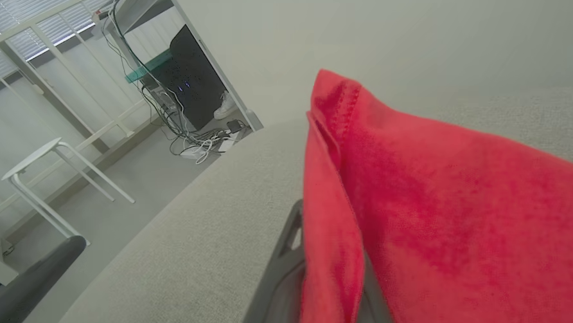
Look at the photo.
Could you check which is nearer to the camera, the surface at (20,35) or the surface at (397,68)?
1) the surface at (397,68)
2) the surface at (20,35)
1)
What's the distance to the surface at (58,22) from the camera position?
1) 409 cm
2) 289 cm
2)
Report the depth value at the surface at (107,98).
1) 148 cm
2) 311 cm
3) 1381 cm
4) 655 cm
2)
